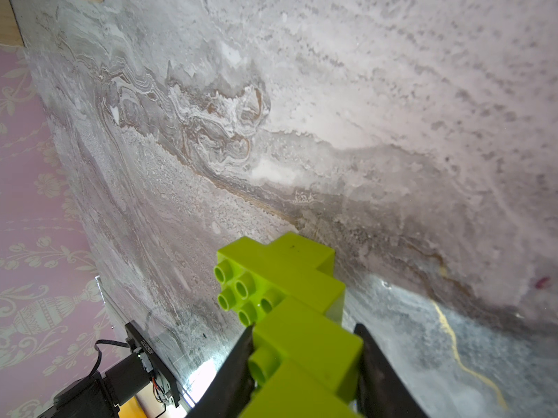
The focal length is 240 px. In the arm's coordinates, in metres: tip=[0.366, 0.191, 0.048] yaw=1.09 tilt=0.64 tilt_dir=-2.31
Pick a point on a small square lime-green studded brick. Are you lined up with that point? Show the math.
Small square lime-green studded brick: at (296, 334)
Going straight down, the gripper lands at: (346, 287)
Offset right in the picture ≈ 0.006 m (as if seen from straight overhead; perspective puts the point's pixel left of the landing spot)
Offset up in the picture ≈ 0.016 m (as if seen from straight overhead; perspective puts the point's pixel below the landing spot)
Picture right, in the arm's axes = (cos(yaw), sin(yaw)) = (cos(1.09), sin(1.09)) = (0.462, 0.887)
Picture up, in the arm's axes = (-sin(yaw), cos(yaw)) = (-0.887, 0.462)
Move = offset right × picture right + offset up × picture up = 0.006 × (0.462, 0.887) + 0.016 × (-0.887, 0.462) = (-0.011, 0.013) m
New position = tip + move = (0.366, 0.191) + (-0.011, 0.013) = (0.355, 0.204) m
Length of the move = √((-0.011)² + 0.013²) = 0.017 m
Lined up (within 0.02 m)? 0.017 < 0.02, so yes
